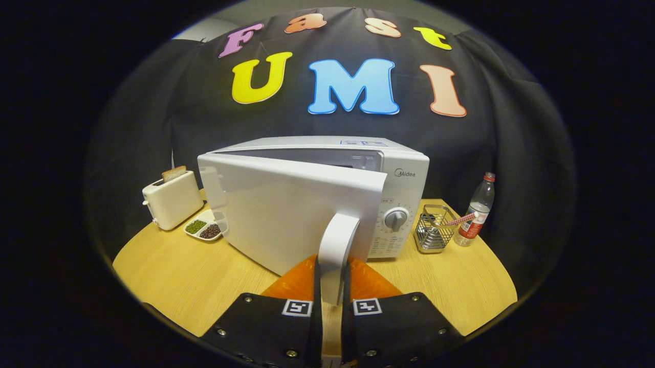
Who is nearer to the camera, the handle located at x=334, y=255 or the spot at x=366, y=98?
the handle located at x=334, y=255

which is nearer, the spot at x=219, y=256 or the spot at x=240, y=118
the spot at x=219, y=256

Work out how far the spot at x=438, y=251 is from the camera's viewpoint. I need it in centimeters.
30.9 cm

Say how far the spot at x=438, y=251 is from the handle located at x=334, y=255. I need it in centimeters.
33.3 cm

